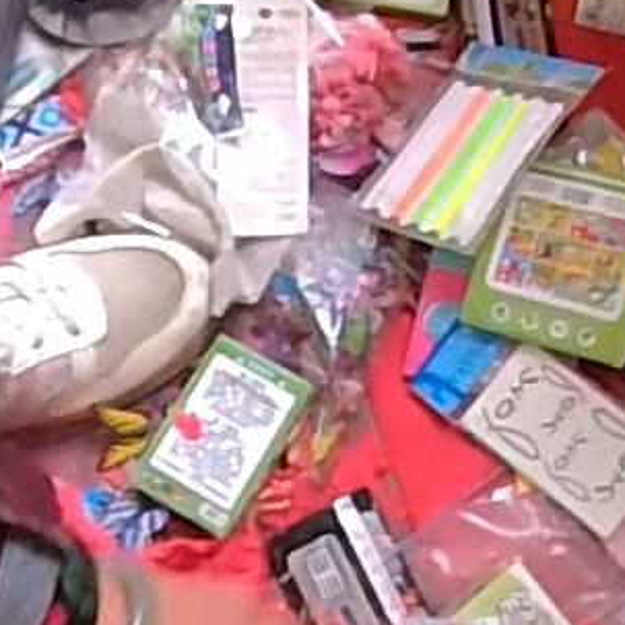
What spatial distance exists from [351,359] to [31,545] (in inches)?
10.40

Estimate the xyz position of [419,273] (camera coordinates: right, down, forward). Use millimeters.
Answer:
(60, -22, 654)

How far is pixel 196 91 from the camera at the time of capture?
654mm

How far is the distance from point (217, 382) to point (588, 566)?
0.707 ft

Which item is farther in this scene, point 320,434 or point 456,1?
point 456,1

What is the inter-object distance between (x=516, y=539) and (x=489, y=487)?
0.030 metres

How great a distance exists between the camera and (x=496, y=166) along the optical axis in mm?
606

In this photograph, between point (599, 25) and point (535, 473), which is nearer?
point (535, 473)

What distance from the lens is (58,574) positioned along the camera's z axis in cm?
41.3

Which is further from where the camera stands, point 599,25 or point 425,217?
point 599,25

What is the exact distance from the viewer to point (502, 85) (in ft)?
2.131

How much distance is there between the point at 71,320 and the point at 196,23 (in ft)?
0.629

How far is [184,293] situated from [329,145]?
127mm

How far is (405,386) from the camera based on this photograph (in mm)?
634

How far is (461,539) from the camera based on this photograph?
60.8 cm

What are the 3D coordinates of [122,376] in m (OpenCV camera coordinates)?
(-0.098, 0.033, 0.618)

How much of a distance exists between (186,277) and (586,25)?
0.950 feet

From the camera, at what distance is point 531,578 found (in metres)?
0.593

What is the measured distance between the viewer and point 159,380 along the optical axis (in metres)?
0.629

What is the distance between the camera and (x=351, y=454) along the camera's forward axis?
0.632 metres

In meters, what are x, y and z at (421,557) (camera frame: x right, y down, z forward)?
(0.057, 0.126, 0.606)
